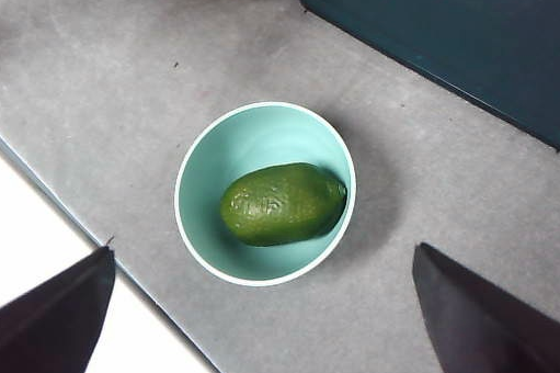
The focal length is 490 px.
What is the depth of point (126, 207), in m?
0.401
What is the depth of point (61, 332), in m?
0.096
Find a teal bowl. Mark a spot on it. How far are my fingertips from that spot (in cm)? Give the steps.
Where the fingertips would meet: at (268, 261), depth ≈ 12.3 cm
Teal bowl: at (253, 137), depth ≈ 35.8 cm
Forward = object depth - fingertip depth = 35.8 - 12.3 = 23.5 cm
Right of the fingertips ≈ -0.9 cm
Down from the fingertips ≈ -3.3 cm
Total distance = √(forward² + right² + down²) = √(23.5² + (-0.9)² + (-3.3)²) = 23.7 cm
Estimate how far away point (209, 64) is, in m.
0.426
